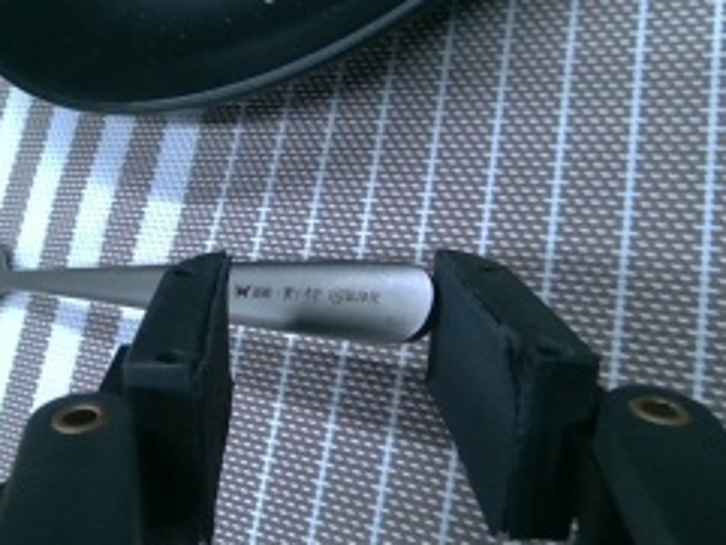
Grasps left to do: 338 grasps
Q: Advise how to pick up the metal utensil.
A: Grip it gently by the handle.
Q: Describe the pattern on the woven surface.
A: It has pale stripes running across a speckled grey-brown and white weave.
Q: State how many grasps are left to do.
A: There are 338 grasps left to do.
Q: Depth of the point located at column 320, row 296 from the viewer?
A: Approximately 10.4 centimeters
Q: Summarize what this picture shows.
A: Two dark gripper fingers are on either side of the end of a metal utensil handle on a striped woven surface, with part of a dark, rounded dish behind it.
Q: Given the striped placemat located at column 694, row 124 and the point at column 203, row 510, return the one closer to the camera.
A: The point at column 203, row 510
